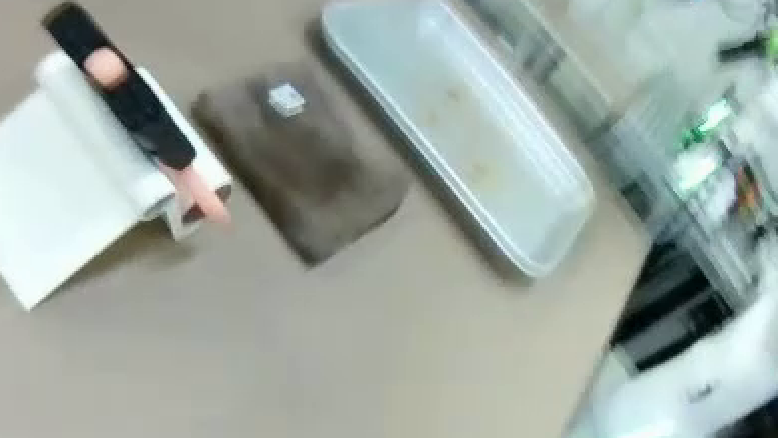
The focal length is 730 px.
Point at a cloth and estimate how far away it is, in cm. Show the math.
Location: (324, 185)
Edges: (246, 80), (367, 231)
Apparent size = √((367 − 246)² + (231 − 80)²) = 193 px
Real size ≈ 16.5 cm
Distance from the camera = focal length × real size / apparent size = 730 × 16.5 / 193 = 62.4 cm
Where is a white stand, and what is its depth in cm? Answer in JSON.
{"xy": [53, 185], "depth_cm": 40.2}
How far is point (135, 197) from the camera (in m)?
0.39
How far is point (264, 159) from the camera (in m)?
0.57
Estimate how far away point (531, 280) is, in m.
0.74
